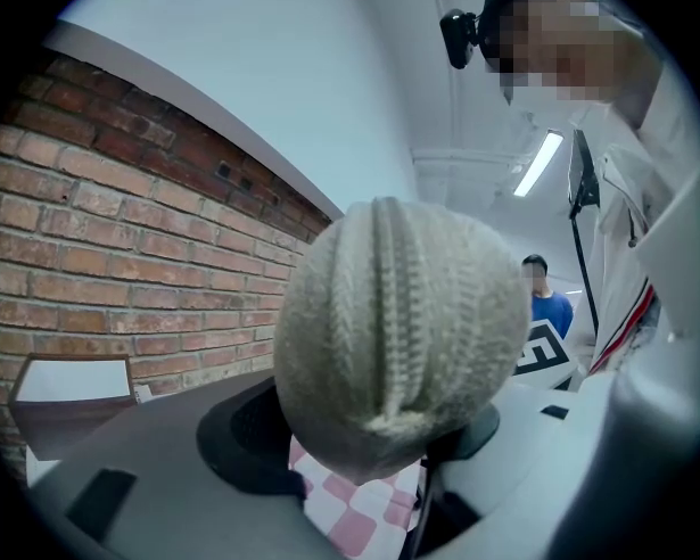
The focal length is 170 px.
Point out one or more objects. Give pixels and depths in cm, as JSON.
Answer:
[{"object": "case", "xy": [401, 329], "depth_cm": 5.0}]

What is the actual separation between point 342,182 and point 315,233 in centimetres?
24.8

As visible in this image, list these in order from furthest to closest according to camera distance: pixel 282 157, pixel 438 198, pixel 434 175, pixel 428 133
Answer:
pixel 438 198
pixel 434 175
pixel 428 133
pixel 282 157

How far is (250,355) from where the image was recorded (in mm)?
527

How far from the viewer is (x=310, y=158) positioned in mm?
440

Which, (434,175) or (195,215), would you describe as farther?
(434,175)

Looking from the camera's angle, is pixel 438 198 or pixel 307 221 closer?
pixel 307 221

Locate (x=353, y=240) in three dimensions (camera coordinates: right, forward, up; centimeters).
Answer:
(0.1, 6.2, 1.4)

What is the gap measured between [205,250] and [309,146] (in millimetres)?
409

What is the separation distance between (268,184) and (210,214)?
0.700 feet

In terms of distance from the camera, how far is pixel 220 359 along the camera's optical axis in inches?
16.58

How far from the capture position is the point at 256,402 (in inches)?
2.41

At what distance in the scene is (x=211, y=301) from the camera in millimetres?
391

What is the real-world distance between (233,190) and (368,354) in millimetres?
545

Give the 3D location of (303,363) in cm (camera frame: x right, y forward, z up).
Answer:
(-1.8, 6.0, -3.2)

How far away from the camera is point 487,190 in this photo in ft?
6.70

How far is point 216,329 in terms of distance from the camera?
1.349ft

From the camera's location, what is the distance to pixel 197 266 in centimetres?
34.7
